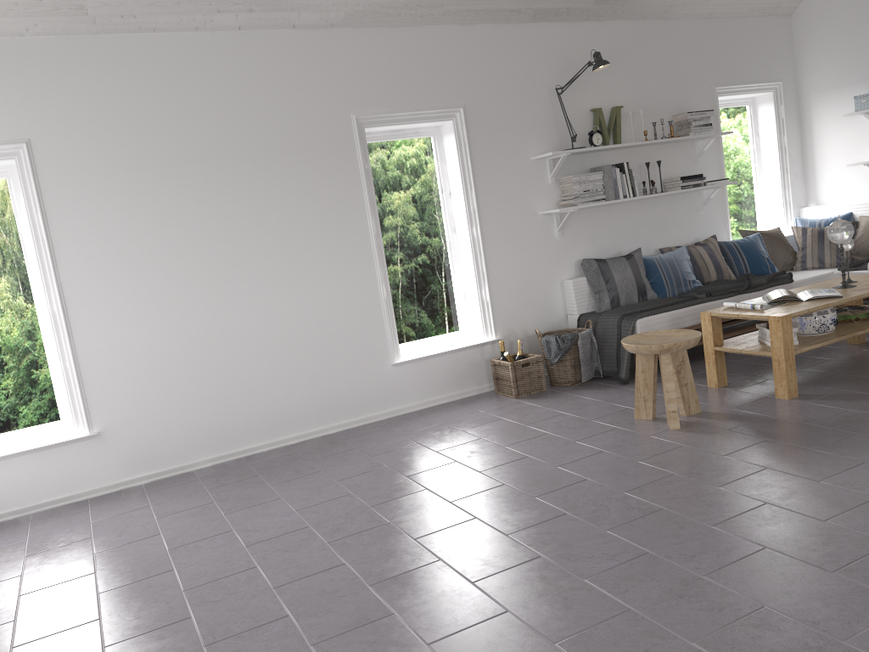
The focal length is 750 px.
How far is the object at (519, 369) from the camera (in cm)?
534.7
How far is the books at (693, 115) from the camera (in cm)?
618.9
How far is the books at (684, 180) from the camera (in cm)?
618.5
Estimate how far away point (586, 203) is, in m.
5.782
